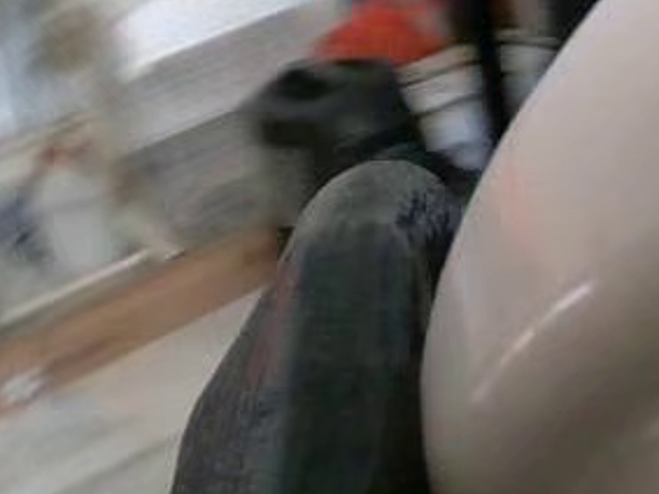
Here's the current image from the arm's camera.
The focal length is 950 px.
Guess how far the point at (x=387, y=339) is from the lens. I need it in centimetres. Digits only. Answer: 6.6
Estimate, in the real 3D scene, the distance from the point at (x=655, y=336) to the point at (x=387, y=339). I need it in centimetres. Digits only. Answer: 1.9
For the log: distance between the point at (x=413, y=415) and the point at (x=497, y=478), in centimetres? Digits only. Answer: 0.7
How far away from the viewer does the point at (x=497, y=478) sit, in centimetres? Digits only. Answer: 6.4
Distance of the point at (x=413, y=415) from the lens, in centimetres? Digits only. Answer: 6.4
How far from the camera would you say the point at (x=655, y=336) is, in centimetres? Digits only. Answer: 6.6
